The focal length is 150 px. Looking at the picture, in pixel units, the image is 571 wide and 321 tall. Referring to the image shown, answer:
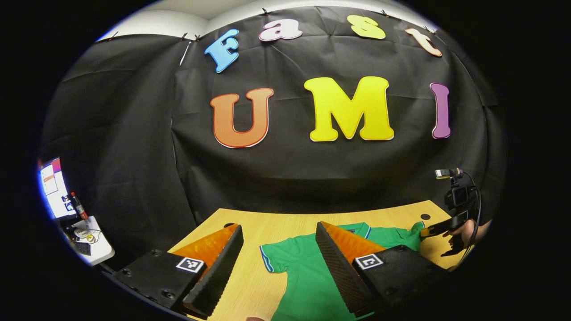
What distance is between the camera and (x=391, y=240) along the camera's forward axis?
0.911 ft

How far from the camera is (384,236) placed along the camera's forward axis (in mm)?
302

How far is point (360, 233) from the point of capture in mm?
335

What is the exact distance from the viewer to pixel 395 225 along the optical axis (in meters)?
0.348
